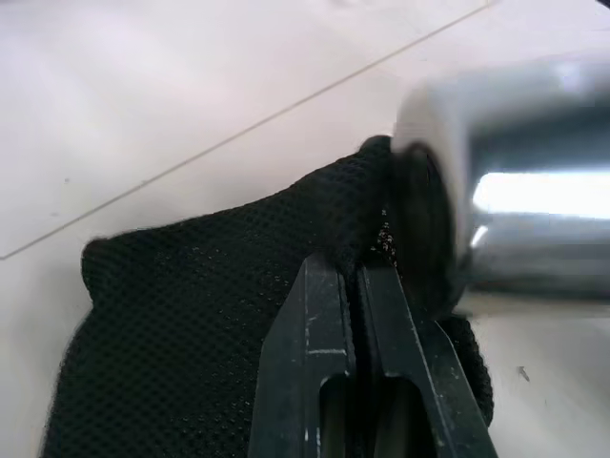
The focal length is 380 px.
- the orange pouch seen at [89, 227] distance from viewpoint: orange pouch not found
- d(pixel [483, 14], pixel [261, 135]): 0.341 m
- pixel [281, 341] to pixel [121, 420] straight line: 0.074 m
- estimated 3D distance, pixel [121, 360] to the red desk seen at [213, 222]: red desk not visible
